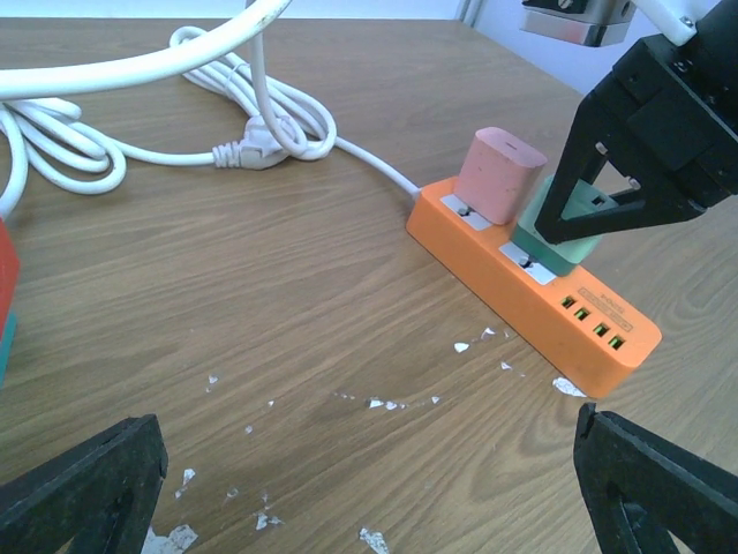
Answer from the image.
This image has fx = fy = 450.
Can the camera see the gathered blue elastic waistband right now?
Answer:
No.
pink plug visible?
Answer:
Yes.
